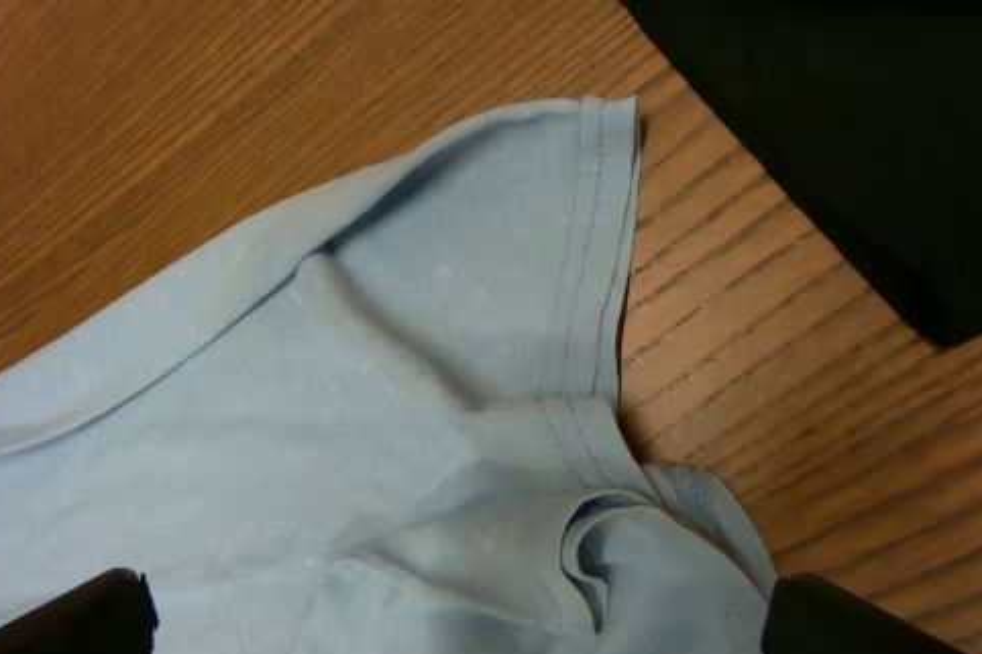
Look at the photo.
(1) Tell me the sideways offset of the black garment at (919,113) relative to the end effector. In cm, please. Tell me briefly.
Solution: Roughly 11.4 cm right.
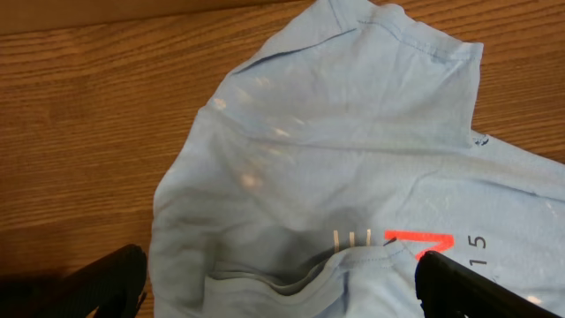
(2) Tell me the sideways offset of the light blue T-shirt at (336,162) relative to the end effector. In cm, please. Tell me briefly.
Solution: Roughly 4.4 cm right.
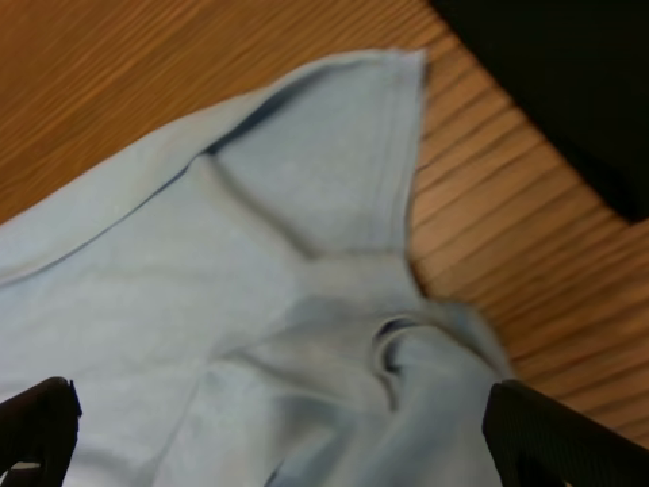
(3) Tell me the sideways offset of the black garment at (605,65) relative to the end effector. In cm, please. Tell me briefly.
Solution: Roughly 11.8 cm right.
